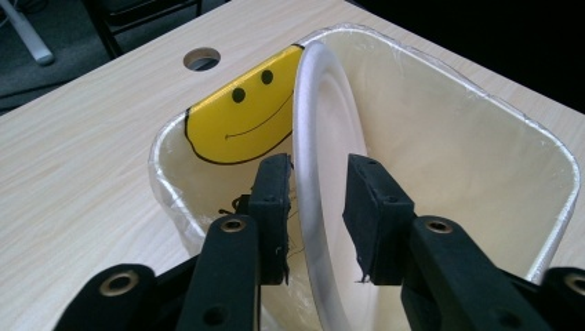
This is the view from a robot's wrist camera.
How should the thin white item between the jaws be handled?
Grip it gently by its flat sides so that it doesn't bend or slip.
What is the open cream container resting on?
The container is on a light wood-effect table.
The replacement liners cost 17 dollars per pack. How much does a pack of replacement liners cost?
A pack of replacement liners costs 17 dollars.
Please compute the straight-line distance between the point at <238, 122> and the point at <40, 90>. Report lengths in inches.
59.0 inches
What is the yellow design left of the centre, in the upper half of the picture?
A smiley face
